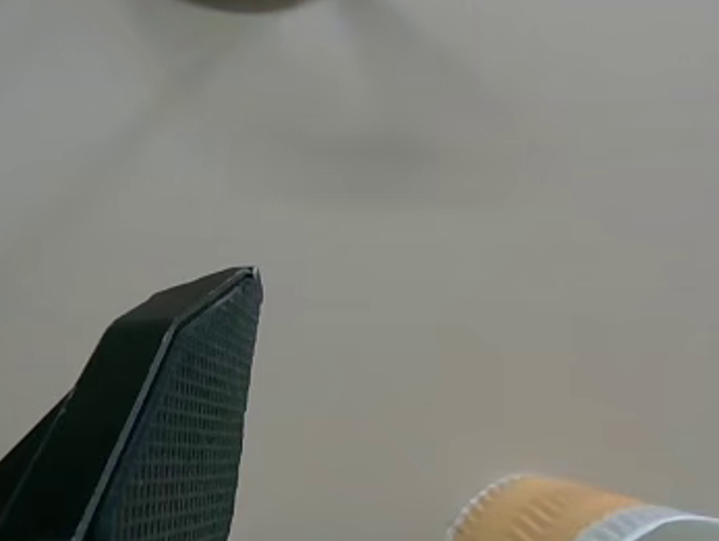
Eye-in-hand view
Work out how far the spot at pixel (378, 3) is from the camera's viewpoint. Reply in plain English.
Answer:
Seen from the camera, the spot at pixel (378, 3) lies at a depth of 0.257 metres.
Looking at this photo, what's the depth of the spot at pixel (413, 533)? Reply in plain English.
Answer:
In this image, the depth of the spot at pixel (413, 533) is roughly 0.260 metres.
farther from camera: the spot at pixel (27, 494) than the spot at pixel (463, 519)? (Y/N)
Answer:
N
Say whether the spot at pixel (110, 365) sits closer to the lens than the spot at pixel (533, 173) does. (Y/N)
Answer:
Y
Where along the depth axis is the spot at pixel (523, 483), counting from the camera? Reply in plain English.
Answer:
The estimated depth of the spot at pixel (523, 483) from the camera is 0.251 metres.
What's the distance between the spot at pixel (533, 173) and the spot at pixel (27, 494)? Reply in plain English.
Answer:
The spot at pixel (27, 494) lies at a distance from the spot at pixel (533, 173) of about 0.232 metres.
